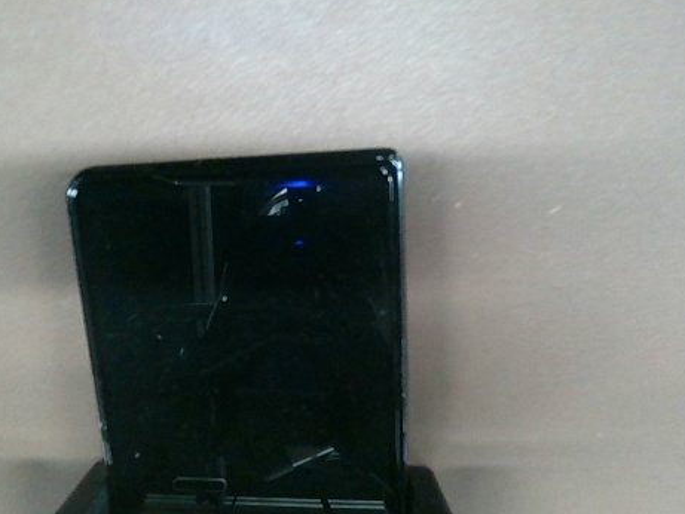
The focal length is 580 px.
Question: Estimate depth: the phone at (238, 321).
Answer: Approx. 121 mm

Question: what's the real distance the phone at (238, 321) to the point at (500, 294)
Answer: Approx. 62 mm

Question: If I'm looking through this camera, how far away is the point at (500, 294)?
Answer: Approx. 139 mm

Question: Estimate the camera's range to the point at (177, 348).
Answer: Approx. 122 mm

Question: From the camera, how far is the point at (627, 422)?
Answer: Approx. 147 mm

